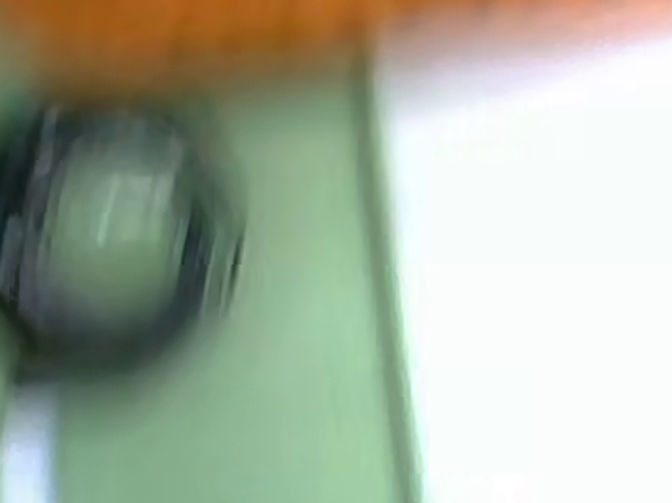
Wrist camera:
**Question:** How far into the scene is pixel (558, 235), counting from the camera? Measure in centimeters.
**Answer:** 29.3 centimeters.

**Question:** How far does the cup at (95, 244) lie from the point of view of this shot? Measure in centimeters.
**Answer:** 29.7 centimeters.

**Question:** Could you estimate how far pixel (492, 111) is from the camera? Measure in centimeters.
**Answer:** 29.4 centimeters.

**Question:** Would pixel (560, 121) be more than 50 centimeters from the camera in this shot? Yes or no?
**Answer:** No.

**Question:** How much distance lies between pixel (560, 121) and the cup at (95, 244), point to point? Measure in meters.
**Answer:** 0.132 meters.

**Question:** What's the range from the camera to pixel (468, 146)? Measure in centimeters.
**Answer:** 29.4 centimeters.

